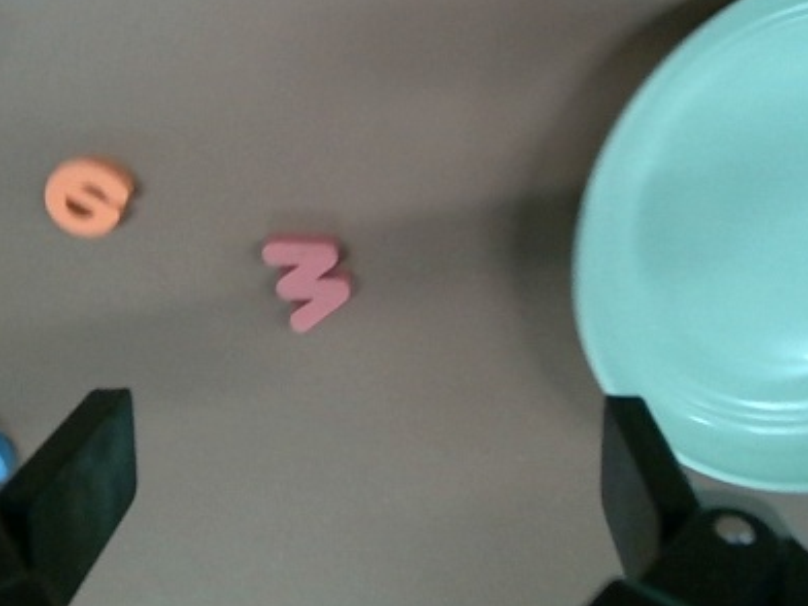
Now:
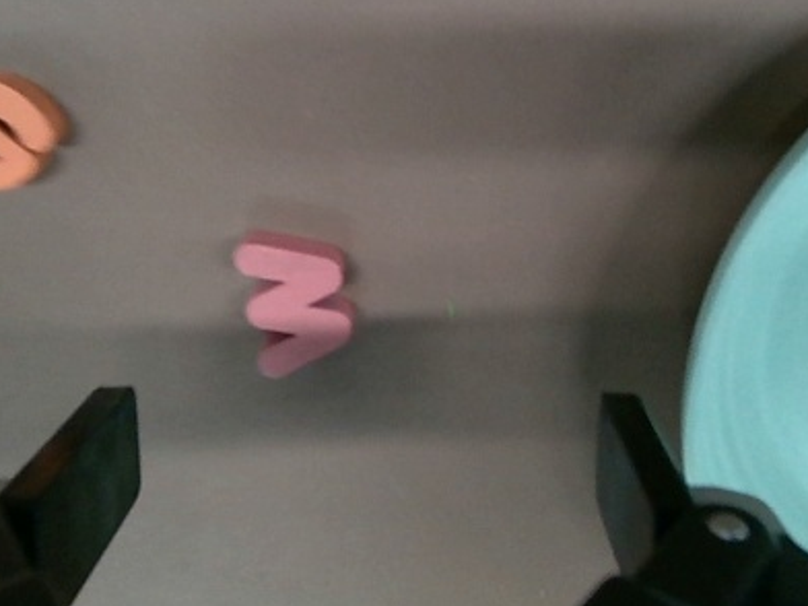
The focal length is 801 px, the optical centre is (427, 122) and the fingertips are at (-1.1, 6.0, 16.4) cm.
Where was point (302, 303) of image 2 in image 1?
[313, 277]
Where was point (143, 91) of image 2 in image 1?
[183, 152]
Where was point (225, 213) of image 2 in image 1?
[251, 225]
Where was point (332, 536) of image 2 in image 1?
[362, 437]
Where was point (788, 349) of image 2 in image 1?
[646, 248]
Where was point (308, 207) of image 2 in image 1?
[307, 211]
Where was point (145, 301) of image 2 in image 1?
[205, 295]
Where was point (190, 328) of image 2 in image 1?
[239, 308]
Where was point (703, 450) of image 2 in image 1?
[591, 336]
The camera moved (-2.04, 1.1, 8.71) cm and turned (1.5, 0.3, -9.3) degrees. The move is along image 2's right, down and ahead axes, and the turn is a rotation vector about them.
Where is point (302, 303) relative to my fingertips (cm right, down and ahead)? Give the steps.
Same point in image 1: (313, 277)
Lens distortion: small
With the camera's turn undone = (313, 277) rotated by (-1.5, -0.3, 9.3) degrees = (283, 278)
Parallax in y = 278 - 303 = -25 px
Pixels from centre = 278 - 122 = 156 px
Depth = (focal length × move down - pixels from centre × move ahead) / parallax = (801 × 1.1 - 156 × 8.71) / (-25) = (881.1 - 1358.76) / (-25) = -477.66 / (-25) = 19.1 cm
Right of the camera = (x - centre x) × depth / focal length = (302 - 427) × 19.1 / 801 = -3.0 cm
Down from the camera = (y - centre y) × depth / focal length = (303 - 122) × 19.1 / 801 = 4.3 cm
Offset = (right, down, depth) - fingertips = (-3.0, 4.3, 19.1) - (-1.1, 6.0, 16.4) = (-1.9, -1.7, 2.7) cm
Is that point where the fingertips would close? no
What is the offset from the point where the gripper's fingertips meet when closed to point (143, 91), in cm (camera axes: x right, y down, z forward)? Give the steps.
Same point in image 1: (183, 152)
Lens distortion: small
With the camera's turn undone = (183, 152) rotated by (-1.5, -0.3, 9.3) degrees = (175, 133)
Parallax in y = 133 - 91 = 42 px
Pixels from centre = 133 - 122 = 11 px
Depth = (focal length × move down - pixels from centre × move ahead) / parallax = (801 × 1.1 - 11 × 8.71) / 42 = (881.1 - 95.81) / 42 = 785.29 / 42 = 18.7 cm
Right of the camera = (x - centre x) × depth / focal length = (143 - 427) × 18.7 / 801 = -6.6 cm
Down from the camera = (y - centre y) × depth / focal length = (91 - 122) × 18.7 / 801 = -0.7 cm
Offset = (right, down, depth) - fingertips = (-6.6, -0.7, 18.7) - (-1.1, 6.0, 16.4) = (-5.5, -6.7, 2.3) cm
Is that point where the fingertips would close? no
